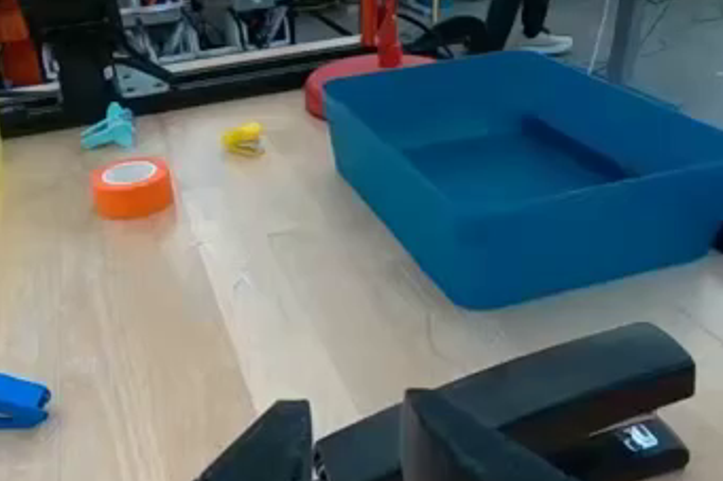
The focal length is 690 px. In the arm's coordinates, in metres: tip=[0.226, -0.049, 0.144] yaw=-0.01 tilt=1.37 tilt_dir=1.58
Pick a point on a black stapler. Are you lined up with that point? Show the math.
Black stapler: at (569, 399)
Spot straight below the gripper: below the image
Offset right in the image: about 0.084 m
Offset up in the image: about 0.112 m
Image right, in the arm's axes = (cos(yaw), sin(yaw)) = (cos(-0.01), sin(-0.01)) = (1.000, -0.010)
Image up, in the arm's axes = (-sin(yaw), cos(yaw)) = (0.010, 1.000)
Move = offset right * image right + offset up * image up = 0.084 * (1.000, -0.010) + 0.112 * (0.010, 1.000) = (0.085, 0.111) m
Target = tip + move = (0.226, -0.049) + (0.085, 0.111) = (0.311, 0.062) m
Distance to move = sqrt(0.085^2 + 0.111^2) = 0.140 m
Lined up (within 0.02 m)? 0.140 >= 0.02, so no
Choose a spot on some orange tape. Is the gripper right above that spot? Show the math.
Orange tape: at (130, 183)
Spot straight below the gripper: below the image
Offset right in the image: about -0.140 m
Offset up in the image: about 0.397 m
Image right, in the arm's axes = (cos(yaw), sin(yaw)) = (cos(-0.01), sin(-0.01)) = (1.000, -0.010)
Image up, in the arm's axes = (-sin(yaw), cos(yaw)) = (0.010, 1.000)
Move = offset right * image right + offset up * image up = -0.140 * (1.000, -0.010) + 0.397 * (0.010, 1.000) = (-0.136, 0.398) m
Target = tip + move = (0.226, -0.049) + (-0.136, 0.398) = (0.090, 0.349) m
Distance to move = sqrt((-0.136)^2 + 0.398^2) = 0.421 m
Lined up (within 0.02 m)? 0.421 >= 0.02, so no
